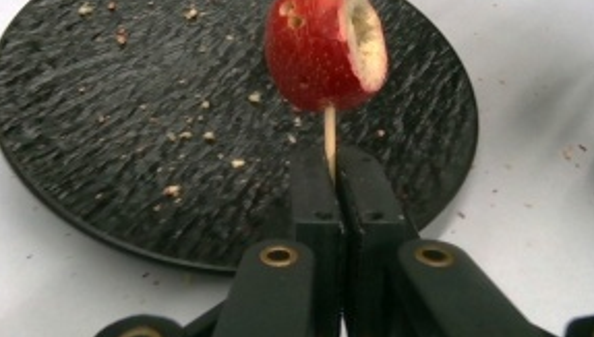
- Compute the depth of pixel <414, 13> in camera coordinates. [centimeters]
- 24.5 cm.
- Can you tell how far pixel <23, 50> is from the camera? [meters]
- 0.182 m.
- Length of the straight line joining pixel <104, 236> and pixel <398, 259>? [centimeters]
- 10.0 cm.
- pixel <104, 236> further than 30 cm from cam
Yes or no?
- No.
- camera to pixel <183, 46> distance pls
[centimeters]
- 21.8 cm.
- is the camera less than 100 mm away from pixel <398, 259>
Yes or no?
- Yes.
